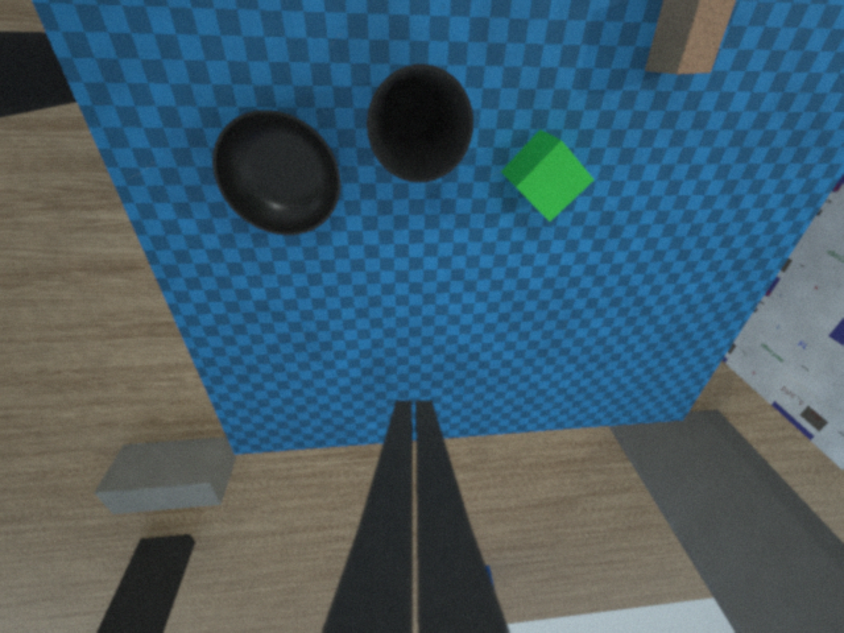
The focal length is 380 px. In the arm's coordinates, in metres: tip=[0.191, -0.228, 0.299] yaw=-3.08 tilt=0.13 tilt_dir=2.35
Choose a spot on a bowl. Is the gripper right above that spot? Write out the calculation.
Bowl: at (276, 172)
Going straight down, the gripper lands at: (385, 159)
Offset right in the image ~ -0.114 m
Offset up in the image ~ -0.010 m
Image right, in the arm's axes = (cos(yaw), sin(yaw)) = (cos(-3.08), sin(-3.08)) = (-0.998, -0.062)
Image up, in the arm's axes = (-sin(yaw), cos(yaw)) = (0.062, -0.998)
Move = offset right * image right + offset up * image up = -0.114 * (-0.998, -0.062) + (-0.010) * (0.062, -0.998) = (0.113, 0.017) m
New position = tip + move = (0.191, -0.228) + (0.113, 0.017) = (0.304, -0.211) m
Distance to move = sqrt(0.113**2 + 0.017**2) = 0.114 m
Lined up (within 0.02 m)? 0.114 >= 0.02, so no
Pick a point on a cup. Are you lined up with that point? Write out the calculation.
Cup: at (420, 123)
Going straight down, the gripper lands at: (385, 159)
Offset right in the image ~ 0.036 m
Offset up in the image ~ 0.035 m
Image right, in the arm's axes = (cos(yaw), sin(yaw)) = (cos(-3.08), sin(-3.08)) = (-0.998, -0.062)
Image up, in the arm's axes = (-sin(yaw), cos(yaw)) = (0.062, -0.998)
Move = offset right * image right + offset up * image up = 0.036 * (-0.998, -0.062) + 0.035 * (0.062, -0.998) = (-0.034, -0.037) m
New position = tip + move = (0.191, -0.228) + (-0.034, -0.037) = (0.157, -0.265) m
Distance to move = sqrt((-0.034)**2 + (-0.037)**2) = 0.050 m
Lined up (within 0.02 m)? 0.050 >= 0.02, so no
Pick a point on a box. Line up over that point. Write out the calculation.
Box: at (689, 36)
Going straight down, the gripper lands at: (385, 159)
Offset right in the image ~ 0.260 m
Offset up in the image ~ 0.106 m
Image right, in the arm's axes = (cos(yaw), sin(yaw)) = (cos(-3.08), sin(-3.08)) = (-0.998, -0.062)
Image up, in the arm's axes = (-sin(yaw), cos(yaw)) = (0.062, -0.998)
Move = offset right * image right + offset up * image up = 0.260 * (-0.998, -0.062) + 0.106 * (0.062, -0.998) = (-0.253, -0.122) m
New position = tip + move = (0.191, -0.228) + (-0.253, -0.122) = (-0.062, -0.350) m
Distance to move = sqrt((-0.253)**2 + (-0.122)**2) = 0.281 m
Lined up before moving (within 0.02 m)? 0.281 >= 0.02, so no
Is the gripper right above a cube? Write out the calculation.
Cube: at (547, 174)
Going straight down, the gripper lands at: (385, 159)
Offset right in the image ~ 0.157 m
Offset up in the image ~ -0.004 m
Image right, in the arm's axes = (cos(yaw), sin(yaw)) = (cos(-3.08), sin(-3.08)) = (-0.998, -0.062)
Image up, in the arm's axes = (-sin(yaw), cos(yaw)) = (0.062, -0.998)
Move = offset right * image right + offset up * image up = 0.157 * (-0.998, -0.062) + (-0.004) * (0.062, -0.998) = (-0.157, -0.006) m
New position = tip + move = (0.191, -0.228) + (-0.157, -0.006) = (0.034, -0.234) m
Distance to move = sqrt((-0.157)**2 + (-0.006)**2) = 0.157 m
Lined up (within 0.02 m)? 0.157 >= 0.02, so no
